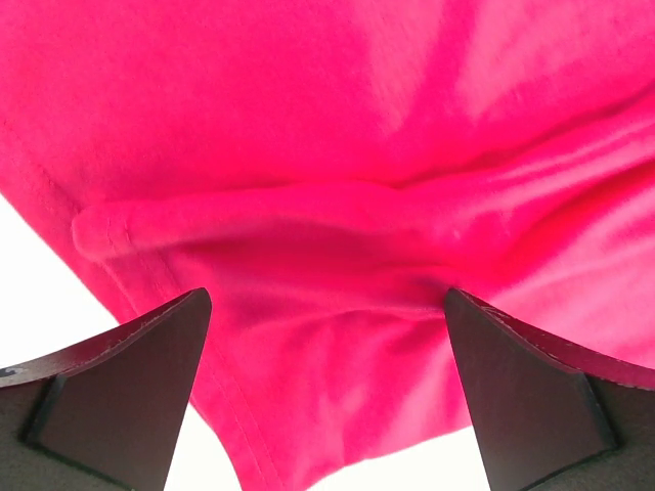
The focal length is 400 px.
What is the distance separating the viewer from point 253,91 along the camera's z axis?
5.01 inches

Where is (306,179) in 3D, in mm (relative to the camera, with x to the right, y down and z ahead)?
(-8, -25, 137)

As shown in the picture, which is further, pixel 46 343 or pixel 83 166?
pixel 46 343

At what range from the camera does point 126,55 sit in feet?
0.41

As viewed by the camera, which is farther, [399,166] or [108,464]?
[399,166]

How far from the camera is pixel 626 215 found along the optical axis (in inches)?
5.64

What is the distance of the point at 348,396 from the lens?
0.575ft

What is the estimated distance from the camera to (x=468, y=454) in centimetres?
19.6

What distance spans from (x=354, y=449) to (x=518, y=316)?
9.5 cm

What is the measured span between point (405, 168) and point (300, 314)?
67 millimetres

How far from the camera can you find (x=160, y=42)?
0.12 meters

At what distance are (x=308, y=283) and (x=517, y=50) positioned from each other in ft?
0.34

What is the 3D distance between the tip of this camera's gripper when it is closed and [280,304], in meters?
0.02

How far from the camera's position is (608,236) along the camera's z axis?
0.15m

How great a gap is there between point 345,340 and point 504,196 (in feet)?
0.27

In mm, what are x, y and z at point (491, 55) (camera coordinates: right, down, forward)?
(50, -61, 124)

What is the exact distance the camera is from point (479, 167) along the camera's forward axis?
0.14m

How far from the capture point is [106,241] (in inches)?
5.16

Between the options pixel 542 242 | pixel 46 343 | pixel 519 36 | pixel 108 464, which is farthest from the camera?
pixel 46 343

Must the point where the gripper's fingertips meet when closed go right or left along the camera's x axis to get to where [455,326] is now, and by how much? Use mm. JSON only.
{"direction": "right", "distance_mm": 45}

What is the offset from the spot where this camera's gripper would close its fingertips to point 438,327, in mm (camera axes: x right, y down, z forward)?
(45, 14, 13)

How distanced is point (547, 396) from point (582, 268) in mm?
92

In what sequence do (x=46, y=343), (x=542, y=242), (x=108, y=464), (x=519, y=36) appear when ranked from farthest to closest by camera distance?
1. (x=46, y=343)
2. (x=542, y=242)
3. (x=519, y=36)
4. (x=108, y=464)

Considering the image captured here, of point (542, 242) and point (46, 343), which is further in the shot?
point (46, 343)

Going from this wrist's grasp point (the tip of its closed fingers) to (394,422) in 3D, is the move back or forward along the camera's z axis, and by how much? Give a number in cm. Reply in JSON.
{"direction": "forward", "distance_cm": 2.7}

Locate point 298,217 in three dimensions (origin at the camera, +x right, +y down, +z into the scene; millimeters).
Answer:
(-11, -12, 135)

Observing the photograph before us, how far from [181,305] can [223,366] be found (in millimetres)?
49
